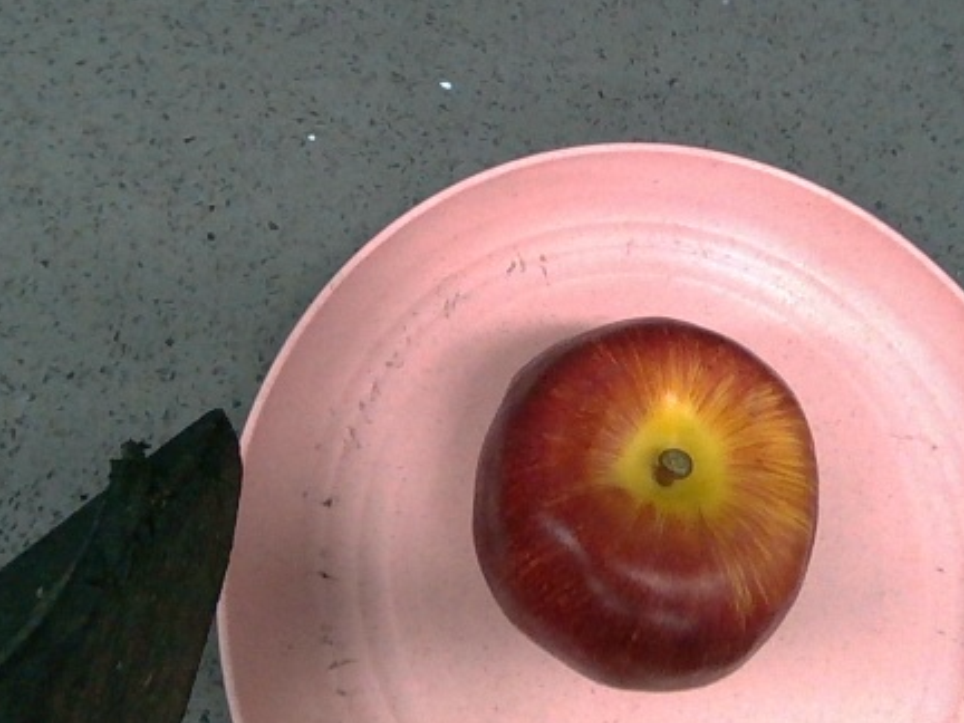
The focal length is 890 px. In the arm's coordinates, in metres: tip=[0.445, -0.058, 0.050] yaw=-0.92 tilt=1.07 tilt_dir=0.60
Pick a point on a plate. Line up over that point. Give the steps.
Plate: at (382, 681)
Spot straight below the gripper: (518, 599)
Offset right in the picture ~ -0.027 m
Offset up in the picture ~ -0.009 m
Picture right, in the arm's axes = (cos(yaw), sin(yaw)) = (cos(-0.92), sin(-0.92)) = (0.606, -0.796)
Picture up, in the arm's axes = (-sin(yaw), cos(yaw)) = (0.796, 0.606)
Move = offset right * picture right + offset up * picture up = -0.027 * (0.606, -0.796) + (-0.009) * (0.796, 0.606) = (-0.024, 0.016) m
Target = tip + move = (0.445, -0.058) + (-0.024, 0.016) = (0.421, -0.042) m
Length of the move = sqrt((-0.024)**2 + 0.016**2) = 0.029 m
Lined up before moving (within 0.02 m)? 0.029 >= 0.02, so no
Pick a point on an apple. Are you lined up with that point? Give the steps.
Apple: at (646, 474)
Spot straight below the gripper: (518, 599)
Offset right in the picture ~ 0.023 m
Offset up in the picture ~ 0.022 m
Picture right, in the arm's axes = (cos(yaw), sin(yaw)) = (cos(-0.92), sin(-0.92)) = (0.606, -0.796)
Picture up, in the arm's axes = (-sin(yaw), cos(yaw)) = (0.796, 0.606)
Move = offset right * picture right + offset up * picture up = 0.023 * (0.606, -0.796) + 0.022 * (0.796, 0.606) = (0.031, -0.005) m
Target = tip + move = (0.445, -0.058) + (0.031, -0.005) = (0.476, -0.063) m
Length of the move = sqrt(0.031**2 + (-0.005)**2) = 0.031 m
Lined up (within 0.02 m)? 0.031 >= 0.02, so no
